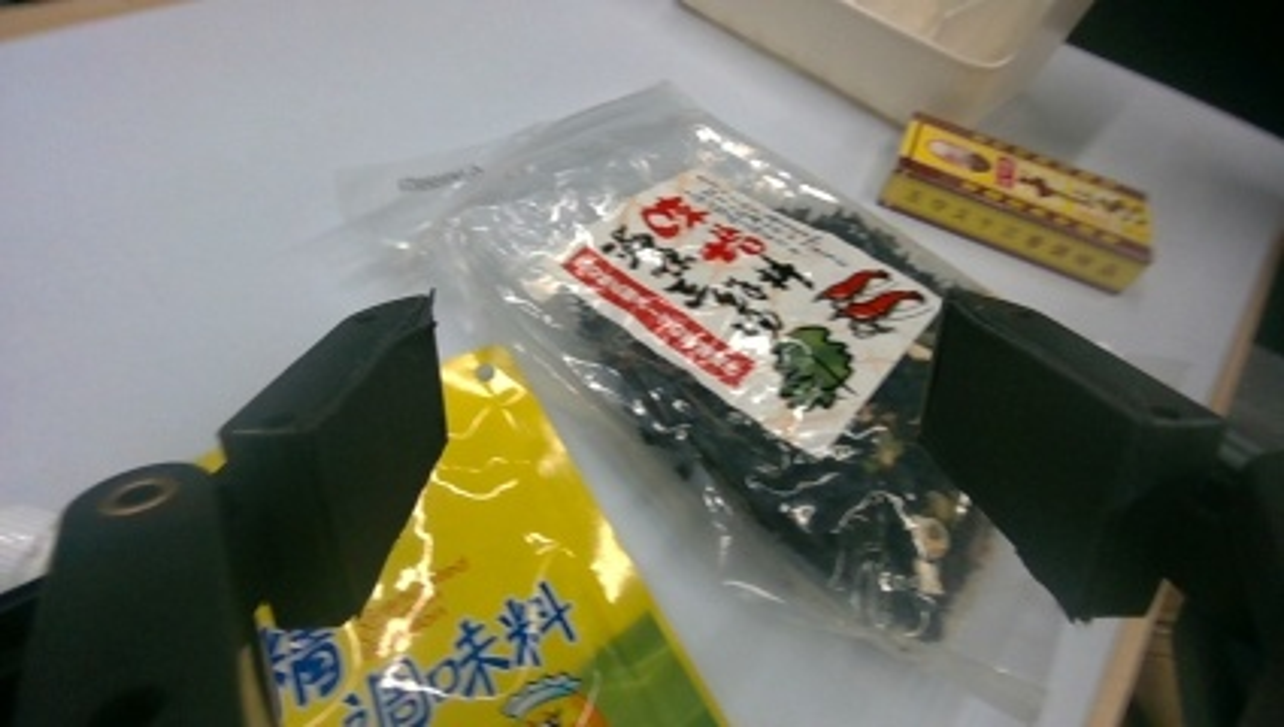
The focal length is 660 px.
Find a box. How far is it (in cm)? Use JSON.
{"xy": [1009, 198], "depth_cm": 30.7}
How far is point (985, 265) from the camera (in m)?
0.312
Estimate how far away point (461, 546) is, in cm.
18.8
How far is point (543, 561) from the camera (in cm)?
18.7
